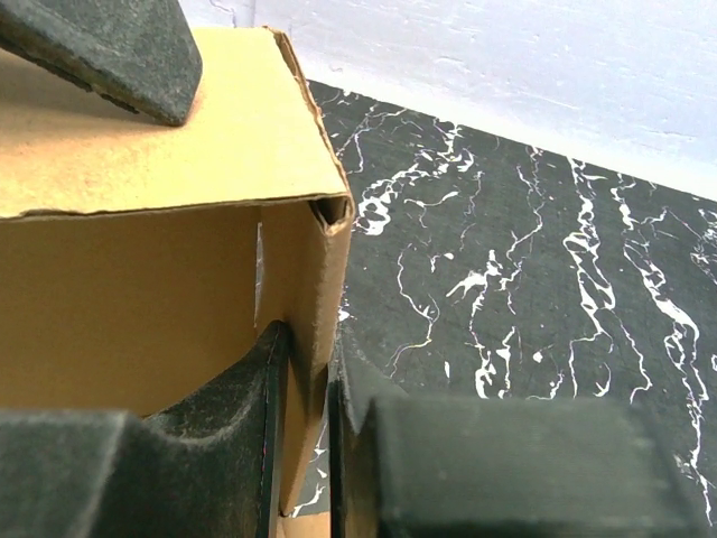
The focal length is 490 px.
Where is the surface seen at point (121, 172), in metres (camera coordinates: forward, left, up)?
(0.083, 0.042, 0.017)

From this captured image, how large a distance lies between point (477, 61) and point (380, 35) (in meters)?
0.098

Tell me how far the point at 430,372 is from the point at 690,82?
0.360 metres

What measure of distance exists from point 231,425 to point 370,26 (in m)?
0.486

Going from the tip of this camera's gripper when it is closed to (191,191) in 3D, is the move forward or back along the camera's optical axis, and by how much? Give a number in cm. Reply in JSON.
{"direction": "back", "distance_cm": 6.4}

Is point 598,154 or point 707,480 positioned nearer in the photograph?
point 707,480

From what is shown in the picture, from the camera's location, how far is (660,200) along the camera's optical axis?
0.444 metres

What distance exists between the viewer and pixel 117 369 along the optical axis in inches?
6.56

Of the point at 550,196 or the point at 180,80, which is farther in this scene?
the point at 550,196

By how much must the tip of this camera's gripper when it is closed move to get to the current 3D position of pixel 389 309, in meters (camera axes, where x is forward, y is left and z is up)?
(0.151, -0.034, -0.006)

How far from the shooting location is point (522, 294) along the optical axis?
0.330 meters

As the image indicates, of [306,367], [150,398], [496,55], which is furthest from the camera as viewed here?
[496,55]

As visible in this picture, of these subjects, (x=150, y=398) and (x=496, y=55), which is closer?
(x=150, y=398)

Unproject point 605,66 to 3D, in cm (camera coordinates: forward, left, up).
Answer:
(43.8, -21.7, 17.8)

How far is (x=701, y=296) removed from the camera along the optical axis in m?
0.358

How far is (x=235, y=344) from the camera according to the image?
0.177m

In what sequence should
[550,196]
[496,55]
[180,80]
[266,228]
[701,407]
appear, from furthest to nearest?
[496,55] > [550,196] > [701,407] > [266,228] > [180,80]

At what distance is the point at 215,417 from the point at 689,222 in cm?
46.9

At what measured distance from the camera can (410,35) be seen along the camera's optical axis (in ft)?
1.545

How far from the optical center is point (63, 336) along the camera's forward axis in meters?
0.154

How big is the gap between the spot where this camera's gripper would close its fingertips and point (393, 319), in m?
0.151

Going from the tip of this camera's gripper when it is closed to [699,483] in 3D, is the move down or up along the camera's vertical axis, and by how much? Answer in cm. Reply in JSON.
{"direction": "down", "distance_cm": 9.0}

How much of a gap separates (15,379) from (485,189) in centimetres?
35.2

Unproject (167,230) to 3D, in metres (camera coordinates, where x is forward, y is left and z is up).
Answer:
(0.145, 0.058, 0.012)

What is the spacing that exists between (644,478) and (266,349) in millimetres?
92

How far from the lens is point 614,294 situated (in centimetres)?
34.5

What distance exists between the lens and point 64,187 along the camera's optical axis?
0.258ft
